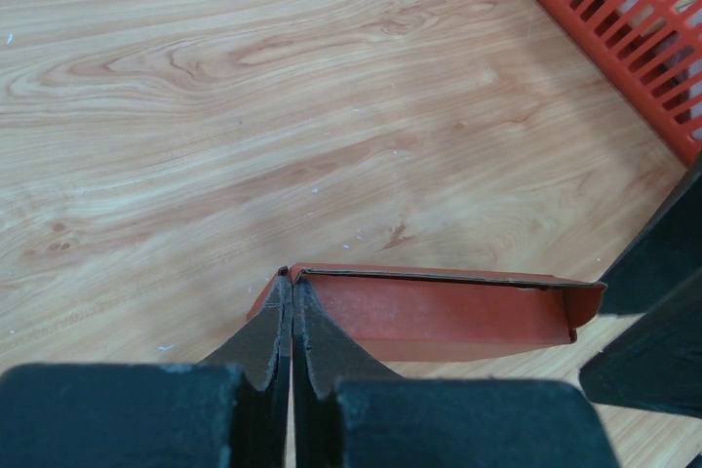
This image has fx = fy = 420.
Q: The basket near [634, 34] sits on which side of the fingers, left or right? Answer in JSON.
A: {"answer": "right"}
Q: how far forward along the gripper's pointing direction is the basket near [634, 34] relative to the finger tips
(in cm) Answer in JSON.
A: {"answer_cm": 26.4}
